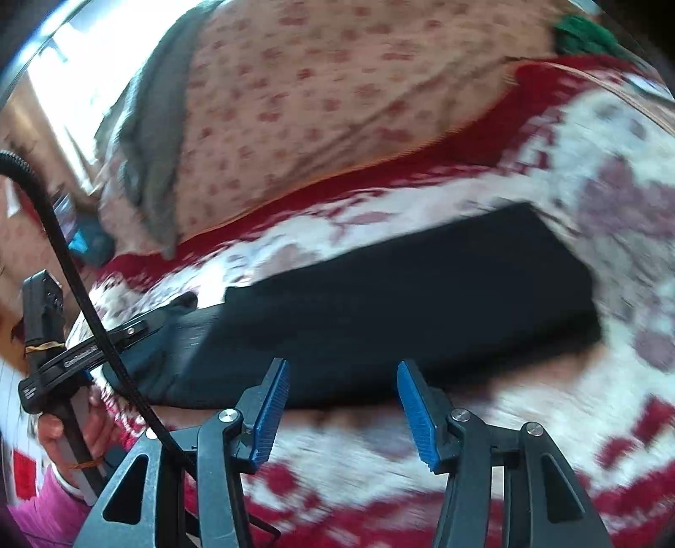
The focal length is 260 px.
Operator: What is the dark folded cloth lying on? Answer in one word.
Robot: Blanket
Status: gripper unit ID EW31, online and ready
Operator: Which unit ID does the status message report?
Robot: Unit ID EW31
Operator: Work out how far the spot at (245, 366) is from the camera's viewpoint. I need it in centimetres. A rough figure will do. Format: JSON
Robot: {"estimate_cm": 19}
Operator: Of the spot at (233, 436) and the black pants at (400, 312), which has the smaller depth? Format: JSON
Robot: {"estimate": "spot at (233, 436)"}
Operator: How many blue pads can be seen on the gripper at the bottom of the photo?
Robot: There are two blue pads.
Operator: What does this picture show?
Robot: A gripper is held over a folded black garment lying on a red and white patterned blanket, with a person's hand holding a black device at the left.
Operator: Depth to the spot at (276, 243), please. I need it in centimetres. A rough figure will do. Format: JSON
Robot: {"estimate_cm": 31}
